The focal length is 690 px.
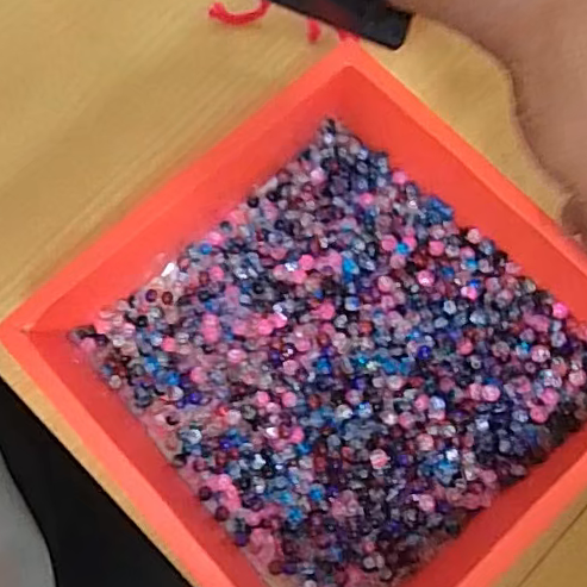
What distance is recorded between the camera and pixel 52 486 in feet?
1.453

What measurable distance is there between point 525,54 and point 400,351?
0.157 m

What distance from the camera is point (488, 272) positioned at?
36.7 cm

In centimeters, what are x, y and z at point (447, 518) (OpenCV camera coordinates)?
(7.5, 11.2, 34.1)

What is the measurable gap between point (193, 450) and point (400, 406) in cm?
10.9

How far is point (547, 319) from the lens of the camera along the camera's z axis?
0.359 metres

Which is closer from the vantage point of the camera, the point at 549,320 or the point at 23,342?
the point at 23,342

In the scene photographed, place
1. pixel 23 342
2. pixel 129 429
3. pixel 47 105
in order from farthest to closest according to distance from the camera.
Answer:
1. pixel 47 105
2. pixel 129 429
3. pixel 23 342

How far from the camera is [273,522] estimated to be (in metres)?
0.342

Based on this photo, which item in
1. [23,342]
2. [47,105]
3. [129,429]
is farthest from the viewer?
[47,105]

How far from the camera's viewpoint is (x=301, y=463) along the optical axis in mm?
345

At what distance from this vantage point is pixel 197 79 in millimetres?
423

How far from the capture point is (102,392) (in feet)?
1.172

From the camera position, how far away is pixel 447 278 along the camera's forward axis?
0.365m

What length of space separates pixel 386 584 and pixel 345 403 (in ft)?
0.301

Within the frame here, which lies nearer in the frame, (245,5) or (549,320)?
(549,320)

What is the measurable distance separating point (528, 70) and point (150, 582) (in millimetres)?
374

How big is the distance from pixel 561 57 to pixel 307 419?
200 millimetres

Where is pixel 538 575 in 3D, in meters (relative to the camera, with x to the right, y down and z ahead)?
(0.124, 0.143, 0.351)

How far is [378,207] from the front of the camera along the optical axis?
38.8 cm

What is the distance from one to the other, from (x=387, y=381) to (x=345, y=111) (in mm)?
159

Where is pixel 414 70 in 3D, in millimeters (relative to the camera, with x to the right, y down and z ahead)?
(73, -135, 427)

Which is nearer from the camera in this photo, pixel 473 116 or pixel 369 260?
pixel 369 260
